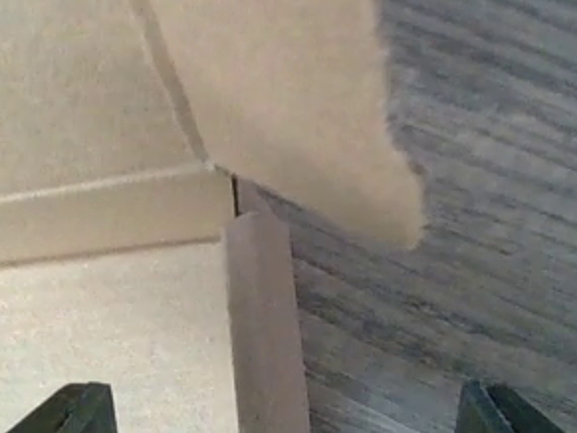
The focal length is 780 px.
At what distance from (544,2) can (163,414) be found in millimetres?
123

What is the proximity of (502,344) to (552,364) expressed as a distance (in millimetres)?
11

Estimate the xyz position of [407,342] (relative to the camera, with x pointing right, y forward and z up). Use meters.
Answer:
(0.025, 0.167, -0.026)

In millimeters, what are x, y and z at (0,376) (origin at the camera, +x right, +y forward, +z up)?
(-65, 177, -36)

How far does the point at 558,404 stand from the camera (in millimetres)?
162

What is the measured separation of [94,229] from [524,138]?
0.094m

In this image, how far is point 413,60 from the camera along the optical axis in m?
0.170

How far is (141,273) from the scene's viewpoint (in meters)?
0.175

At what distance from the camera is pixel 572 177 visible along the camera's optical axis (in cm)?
16.5

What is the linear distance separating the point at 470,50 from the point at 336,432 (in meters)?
0.087

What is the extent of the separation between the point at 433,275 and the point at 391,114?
36mm

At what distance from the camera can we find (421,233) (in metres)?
0.168

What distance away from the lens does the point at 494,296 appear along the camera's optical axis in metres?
0.165

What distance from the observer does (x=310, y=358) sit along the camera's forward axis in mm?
170

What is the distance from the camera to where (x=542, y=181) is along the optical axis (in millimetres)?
165

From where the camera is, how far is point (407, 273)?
168 millimetres

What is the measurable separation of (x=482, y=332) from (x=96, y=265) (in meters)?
0.086

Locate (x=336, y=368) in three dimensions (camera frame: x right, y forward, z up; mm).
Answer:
(10, 169, -32)
